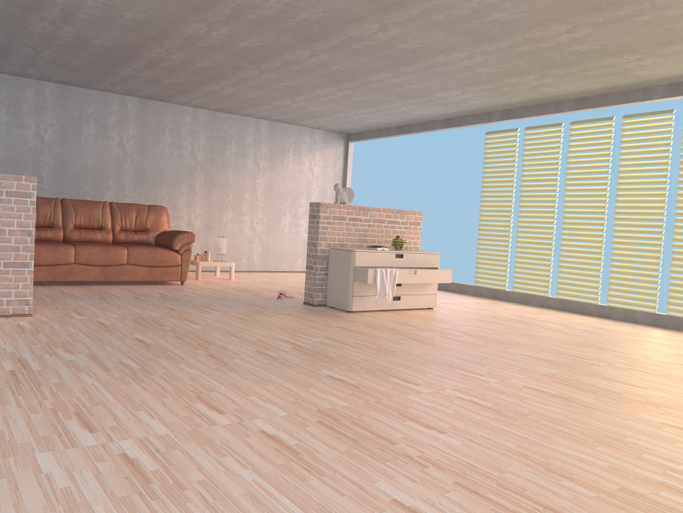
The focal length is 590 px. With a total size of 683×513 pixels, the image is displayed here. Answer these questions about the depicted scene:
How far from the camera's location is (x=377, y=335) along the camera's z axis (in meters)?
4.58

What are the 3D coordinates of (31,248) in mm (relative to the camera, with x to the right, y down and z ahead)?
(-2342, -58, 4471)

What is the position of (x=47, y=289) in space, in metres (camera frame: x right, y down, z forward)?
(-3.01, 0.34, 6.05)

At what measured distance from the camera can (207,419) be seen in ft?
7.96

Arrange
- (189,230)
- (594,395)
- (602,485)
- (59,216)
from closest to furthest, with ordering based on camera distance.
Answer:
(602,485)
(594,395)
(59,216)
(189,230)

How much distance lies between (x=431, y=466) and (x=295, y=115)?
7594mm

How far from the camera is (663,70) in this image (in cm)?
555

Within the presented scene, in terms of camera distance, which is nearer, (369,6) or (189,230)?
(369,6)

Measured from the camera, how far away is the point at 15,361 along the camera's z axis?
3.17m

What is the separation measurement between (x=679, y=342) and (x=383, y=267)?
109 inches

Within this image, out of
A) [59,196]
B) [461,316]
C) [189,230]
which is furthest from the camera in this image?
[189,230]

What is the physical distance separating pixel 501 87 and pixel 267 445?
548 centimetres

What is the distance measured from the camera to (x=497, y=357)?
405 centimetres

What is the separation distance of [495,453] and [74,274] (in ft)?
18.0

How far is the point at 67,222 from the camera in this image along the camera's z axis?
700 cm

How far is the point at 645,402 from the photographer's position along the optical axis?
3.11 metres

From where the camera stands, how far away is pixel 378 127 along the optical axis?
31.7 feet

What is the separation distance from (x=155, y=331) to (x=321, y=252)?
2.19 m

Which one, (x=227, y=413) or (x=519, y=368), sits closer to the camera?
(x=227, y=413)

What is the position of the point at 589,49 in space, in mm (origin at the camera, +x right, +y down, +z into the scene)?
(2132, -1776, 5090)

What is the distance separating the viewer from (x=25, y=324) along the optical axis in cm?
416

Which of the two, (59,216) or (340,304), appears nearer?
(340,304)

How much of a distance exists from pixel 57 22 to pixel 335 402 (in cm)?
445
